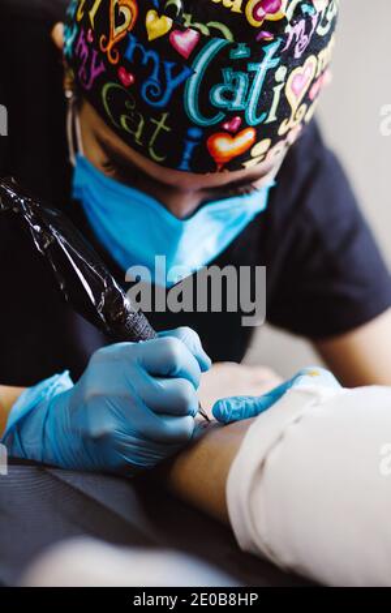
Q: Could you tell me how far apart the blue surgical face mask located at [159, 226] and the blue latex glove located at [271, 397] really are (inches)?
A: I get 6.8 inches.
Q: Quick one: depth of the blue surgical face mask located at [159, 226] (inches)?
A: The camera is 36.2 inches from the blue surgical face mask located at [159, 226].
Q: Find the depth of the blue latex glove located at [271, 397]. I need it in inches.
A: Approximately 33.7 inches.
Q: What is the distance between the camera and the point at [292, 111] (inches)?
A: The point at [292, 111] sits about 34.1 inches away.
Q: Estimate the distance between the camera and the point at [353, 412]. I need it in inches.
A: Its depth is about 29.3 inches.
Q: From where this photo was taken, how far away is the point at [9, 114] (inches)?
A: Depth: 37.4 inches.
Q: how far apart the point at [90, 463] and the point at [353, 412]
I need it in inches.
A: roughly 8.1 inches
